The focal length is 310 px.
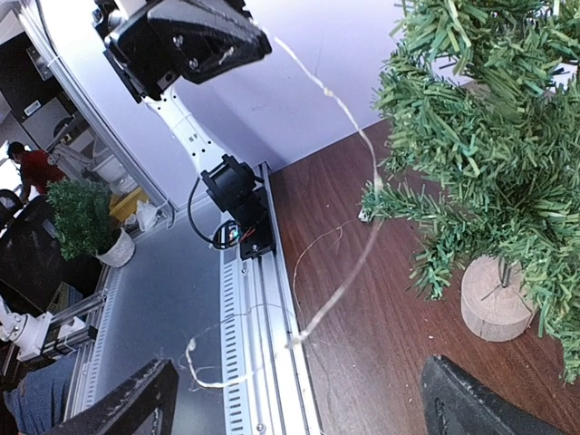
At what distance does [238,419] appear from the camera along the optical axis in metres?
0.337

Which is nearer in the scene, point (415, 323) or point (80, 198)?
point (415, 323)

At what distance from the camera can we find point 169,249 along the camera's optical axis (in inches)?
27.35

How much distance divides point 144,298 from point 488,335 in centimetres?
63.9

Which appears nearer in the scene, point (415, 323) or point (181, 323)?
point (415, 323)

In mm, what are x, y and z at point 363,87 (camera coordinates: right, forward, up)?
(168, 689, 309)

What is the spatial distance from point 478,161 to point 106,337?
2.427 feet

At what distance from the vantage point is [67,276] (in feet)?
3.811

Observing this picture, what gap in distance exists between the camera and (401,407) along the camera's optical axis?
27.5cm

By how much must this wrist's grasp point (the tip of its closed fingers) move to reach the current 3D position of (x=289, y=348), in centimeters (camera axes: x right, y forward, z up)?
(-0.8, 29.7, -12.6)

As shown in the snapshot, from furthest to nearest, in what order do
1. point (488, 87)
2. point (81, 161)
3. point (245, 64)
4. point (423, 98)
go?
point (81, 161) → point (245, 64) → point (423, 98) → point (488, 87)

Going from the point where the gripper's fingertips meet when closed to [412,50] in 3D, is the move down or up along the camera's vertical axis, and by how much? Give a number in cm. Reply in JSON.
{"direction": "up", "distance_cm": 12.1}

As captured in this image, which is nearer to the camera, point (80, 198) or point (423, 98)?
point (423, 98)

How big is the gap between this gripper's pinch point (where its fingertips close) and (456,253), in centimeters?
12.1

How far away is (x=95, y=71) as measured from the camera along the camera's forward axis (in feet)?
1.791

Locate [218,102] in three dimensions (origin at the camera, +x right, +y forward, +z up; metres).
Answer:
(-0.173, 0.657, 0.257)

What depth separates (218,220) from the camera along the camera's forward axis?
68.4cm

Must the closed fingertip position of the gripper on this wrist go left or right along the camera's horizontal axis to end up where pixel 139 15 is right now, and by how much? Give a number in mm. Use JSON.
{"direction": "left", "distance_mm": 101}

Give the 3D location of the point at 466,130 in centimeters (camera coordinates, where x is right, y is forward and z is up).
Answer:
(8.0, 12.4, 3.9)

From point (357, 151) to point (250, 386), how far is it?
1.642 feet

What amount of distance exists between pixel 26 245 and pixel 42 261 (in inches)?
4.24

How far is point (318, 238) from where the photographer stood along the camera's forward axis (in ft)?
1.688

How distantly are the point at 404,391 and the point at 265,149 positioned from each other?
2.010ft

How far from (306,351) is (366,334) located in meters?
0.082

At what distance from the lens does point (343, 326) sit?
38.2cm

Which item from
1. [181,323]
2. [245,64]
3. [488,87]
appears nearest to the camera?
[488,87]

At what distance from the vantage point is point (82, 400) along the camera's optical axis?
45.7 centimetres
